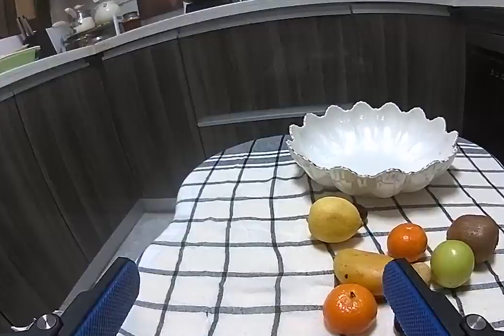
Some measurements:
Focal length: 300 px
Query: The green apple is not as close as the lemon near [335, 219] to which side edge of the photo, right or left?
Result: Left
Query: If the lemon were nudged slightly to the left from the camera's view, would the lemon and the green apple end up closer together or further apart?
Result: Further apart
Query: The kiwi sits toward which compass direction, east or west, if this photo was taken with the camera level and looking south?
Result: West
